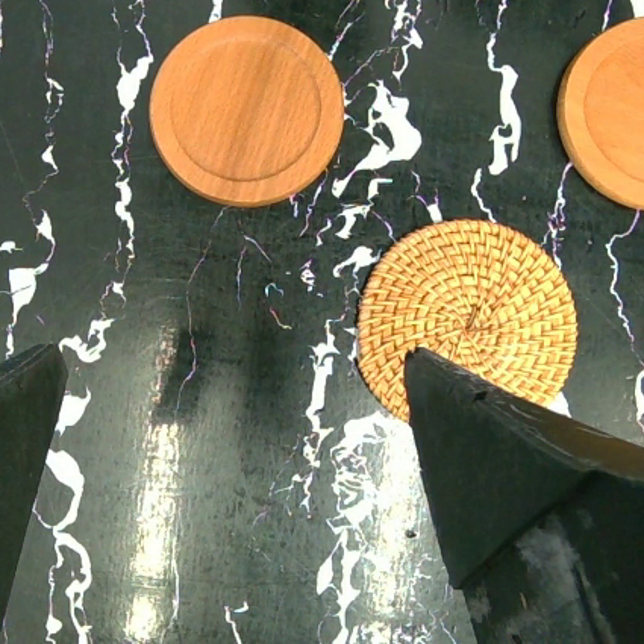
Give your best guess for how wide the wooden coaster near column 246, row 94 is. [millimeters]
About 89 millimeters
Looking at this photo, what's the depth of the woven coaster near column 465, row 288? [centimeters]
About 26.4 centimeters
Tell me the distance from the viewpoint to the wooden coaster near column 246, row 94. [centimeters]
About 27.4 centimeters
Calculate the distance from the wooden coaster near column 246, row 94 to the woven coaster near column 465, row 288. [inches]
About 5.3 inches
